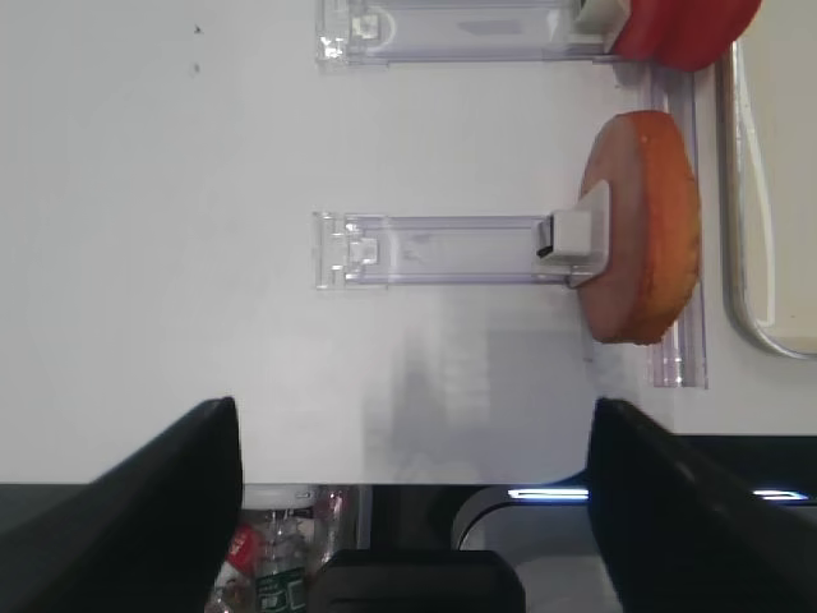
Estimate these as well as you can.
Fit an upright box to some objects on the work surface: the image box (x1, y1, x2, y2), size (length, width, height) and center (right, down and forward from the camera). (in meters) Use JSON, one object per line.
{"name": "clear plastic holder", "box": [314, 181, 610, 289], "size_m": [0.130, 0.037, 0.054], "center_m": [0.019, -0.030, 0.286]}

